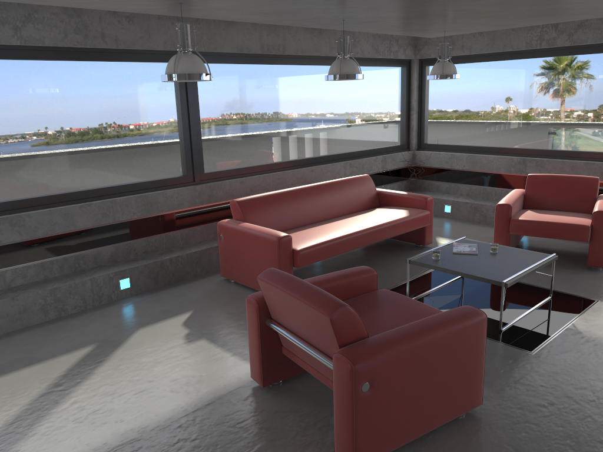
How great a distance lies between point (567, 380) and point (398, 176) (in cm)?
548

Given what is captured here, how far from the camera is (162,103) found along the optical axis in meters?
5.77

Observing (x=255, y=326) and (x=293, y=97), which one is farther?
(x=293, y=97)

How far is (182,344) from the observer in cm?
428

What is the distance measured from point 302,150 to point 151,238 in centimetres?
259

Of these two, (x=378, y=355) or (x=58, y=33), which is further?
(x=58, y=33)

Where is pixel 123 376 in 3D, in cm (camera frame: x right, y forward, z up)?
(-129, 380, -110)

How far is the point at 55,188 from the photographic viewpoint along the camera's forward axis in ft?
16.8

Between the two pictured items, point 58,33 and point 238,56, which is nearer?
point 58,33

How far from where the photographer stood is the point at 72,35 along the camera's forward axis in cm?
488

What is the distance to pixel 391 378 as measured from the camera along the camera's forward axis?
271 centimetres

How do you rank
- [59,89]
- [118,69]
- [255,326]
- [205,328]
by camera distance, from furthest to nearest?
[118,69], [59,89], [205,328], [255,326]

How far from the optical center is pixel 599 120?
6875mm

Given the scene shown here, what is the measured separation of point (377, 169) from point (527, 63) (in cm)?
261

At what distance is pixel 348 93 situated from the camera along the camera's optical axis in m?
7.77

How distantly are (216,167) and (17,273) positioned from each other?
249 cm

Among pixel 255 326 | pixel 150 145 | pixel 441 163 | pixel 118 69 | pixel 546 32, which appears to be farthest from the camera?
pixel 441 163

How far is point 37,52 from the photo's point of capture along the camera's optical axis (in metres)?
4.79

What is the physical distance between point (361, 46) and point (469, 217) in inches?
118

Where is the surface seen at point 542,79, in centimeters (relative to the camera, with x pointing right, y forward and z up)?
(337, 731, 205)

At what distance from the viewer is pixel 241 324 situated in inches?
181

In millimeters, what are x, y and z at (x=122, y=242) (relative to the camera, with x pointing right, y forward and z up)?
(-1898, 5545, -172)

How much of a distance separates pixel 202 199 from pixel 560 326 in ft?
12.9
